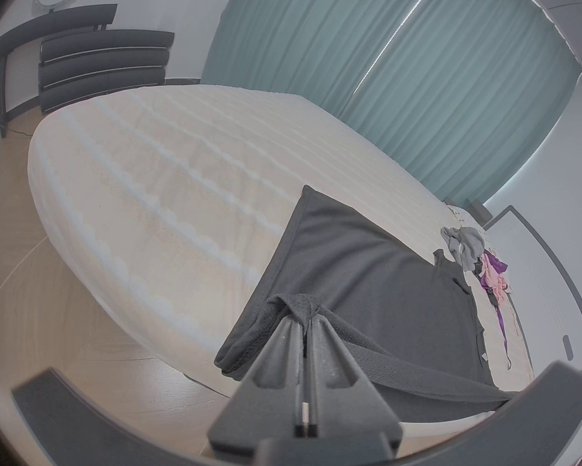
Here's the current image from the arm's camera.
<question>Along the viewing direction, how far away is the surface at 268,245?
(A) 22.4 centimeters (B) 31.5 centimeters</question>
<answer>(A) 22.4 centimeters</answer>
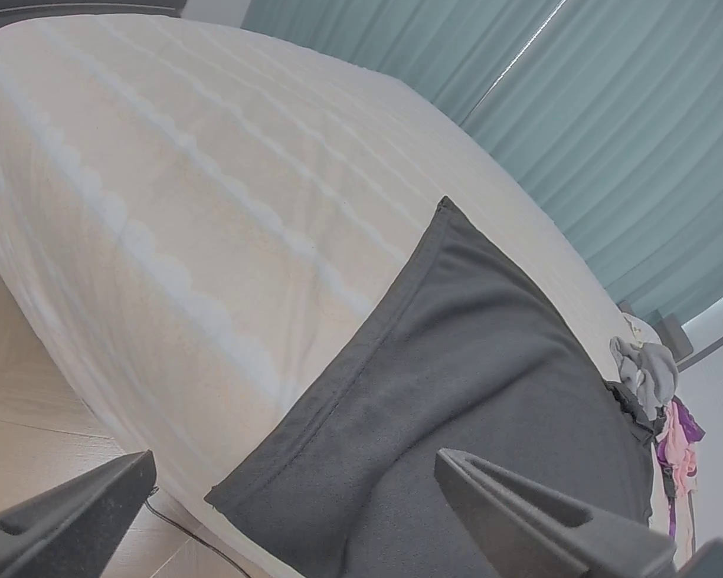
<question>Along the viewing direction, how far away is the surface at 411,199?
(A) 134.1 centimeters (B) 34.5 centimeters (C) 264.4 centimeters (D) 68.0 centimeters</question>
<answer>(B) 34.5 centimeters</answer>
